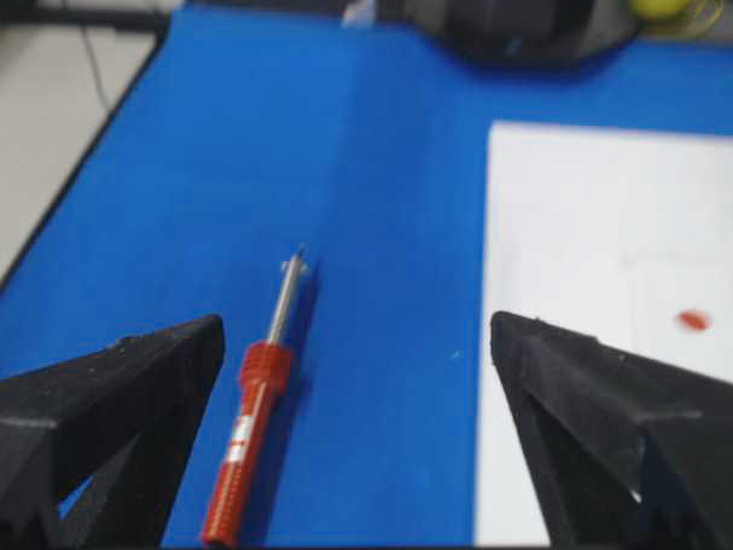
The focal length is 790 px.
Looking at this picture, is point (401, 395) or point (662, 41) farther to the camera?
point (662, 41)

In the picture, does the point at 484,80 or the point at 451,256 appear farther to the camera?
the point at 484,80

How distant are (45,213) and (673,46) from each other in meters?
0.531

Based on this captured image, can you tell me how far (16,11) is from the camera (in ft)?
2.459

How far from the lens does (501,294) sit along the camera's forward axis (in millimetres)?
476

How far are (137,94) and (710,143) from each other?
0.448 metres

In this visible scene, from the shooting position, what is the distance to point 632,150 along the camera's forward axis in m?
0.577

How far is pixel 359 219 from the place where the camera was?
1.742ft

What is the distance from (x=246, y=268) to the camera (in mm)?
495

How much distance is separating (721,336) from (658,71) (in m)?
0.314

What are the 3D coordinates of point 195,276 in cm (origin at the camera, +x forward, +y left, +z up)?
(49.0, 10.7, -0.1)

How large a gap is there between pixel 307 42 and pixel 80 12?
0.735 ft

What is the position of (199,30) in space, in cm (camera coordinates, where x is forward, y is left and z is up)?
(72.1, 15.2, 22.3)

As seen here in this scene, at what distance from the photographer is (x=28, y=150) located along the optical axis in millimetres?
587

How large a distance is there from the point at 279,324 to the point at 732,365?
24.1 centimetres

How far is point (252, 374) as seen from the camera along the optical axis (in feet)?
1.330

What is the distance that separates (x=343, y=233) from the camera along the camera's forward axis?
0.521 metres

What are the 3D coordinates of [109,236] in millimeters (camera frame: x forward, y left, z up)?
(517, 170, 25)

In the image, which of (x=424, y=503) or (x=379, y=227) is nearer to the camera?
(x=424, y=503)

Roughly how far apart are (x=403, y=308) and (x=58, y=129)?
32.2 cm

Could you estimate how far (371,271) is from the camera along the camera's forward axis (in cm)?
49.4

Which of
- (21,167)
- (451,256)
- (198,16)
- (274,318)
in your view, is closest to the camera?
(274,318)

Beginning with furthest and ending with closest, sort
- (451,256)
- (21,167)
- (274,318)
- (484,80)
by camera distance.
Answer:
(484,80), (21,167), (451,256), (274,318)
